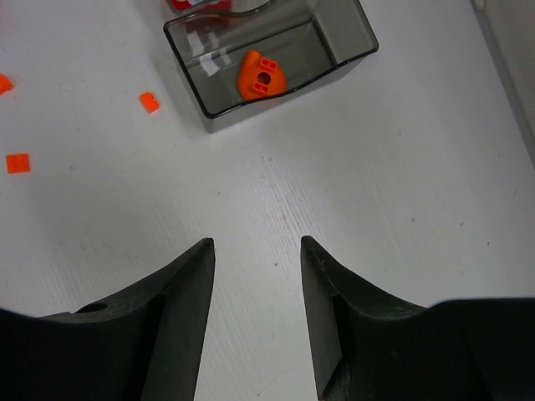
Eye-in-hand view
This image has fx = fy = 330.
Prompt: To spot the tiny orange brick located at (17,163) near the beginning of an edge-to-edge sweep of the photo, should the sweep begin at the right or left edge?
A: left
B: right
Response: A: left

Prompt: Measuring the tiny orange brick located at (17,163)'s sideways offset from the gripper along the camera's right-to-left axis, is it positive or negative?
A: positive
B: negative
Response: A: positive

